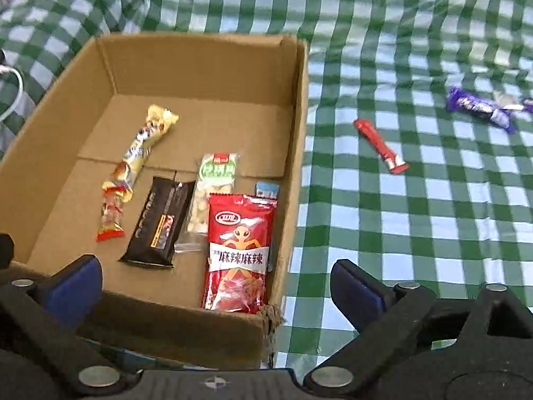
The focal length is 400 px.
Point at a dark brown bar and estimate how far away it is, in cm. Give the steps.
Position in the image: (160, 222)
Edges: (139, 216), (181, 228)
Size in pixels = √((181 − 139)² + (228 − 216)²) = 44 px
Real size ≈ 4.5 cm
Depth = focal length × real size / size in pixels = 400 × 4.5 / 44 = 40.9 cm
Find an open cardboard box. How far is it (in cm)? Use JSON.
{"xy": [300, 132], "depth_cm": 33.4}
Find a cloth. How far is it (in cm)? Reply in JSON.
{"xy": [458, 238], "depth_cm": 37.2}
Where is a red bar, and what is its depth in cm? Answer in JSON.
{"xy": [382, 146], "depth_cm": 47.2}
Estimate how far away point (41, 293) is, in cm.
9.3
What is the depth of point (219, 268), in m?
0.335
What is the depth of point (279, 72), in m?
0.474
